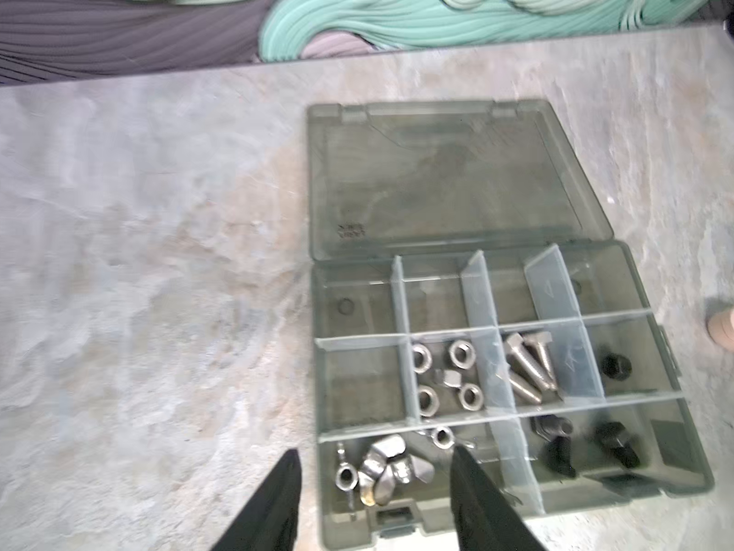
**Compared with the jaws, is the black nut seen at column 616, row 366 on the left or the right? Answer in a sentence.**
In this image, the black nut seen at column 616, row 366 sits on the gripper's right.

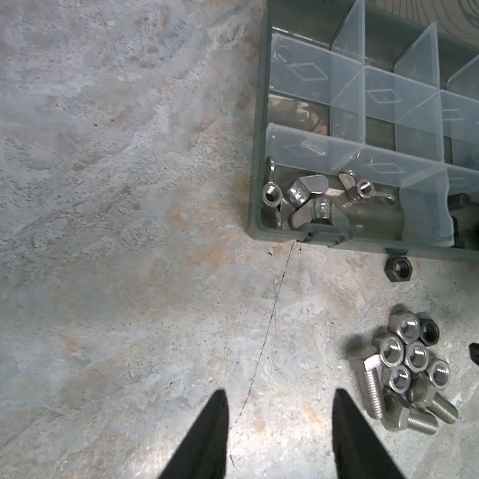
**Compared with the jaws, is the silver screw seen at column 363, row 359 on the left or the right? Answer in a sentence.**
In this image, the silver screw seen at column 363, row 359 sits on the gripper's right.

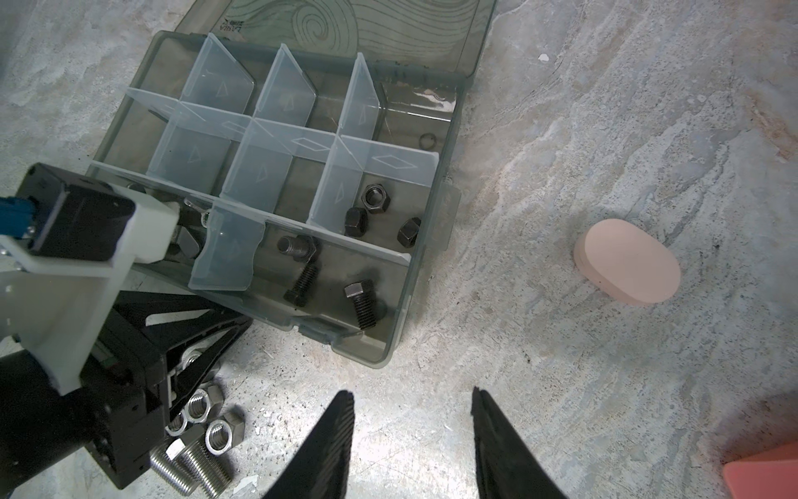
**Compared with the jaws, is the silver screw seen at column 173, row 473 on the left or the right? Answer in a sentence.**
In this image, the silver screw seen at column 173, row 473 sits on the gripper's left.

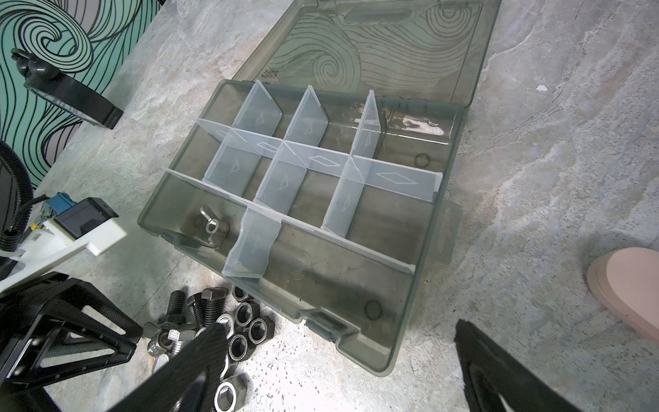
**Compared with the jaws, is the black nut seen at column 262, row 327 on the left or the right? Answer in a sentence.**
In this image, the black nut seen at column 262, row 327 sits on the gripper's left.

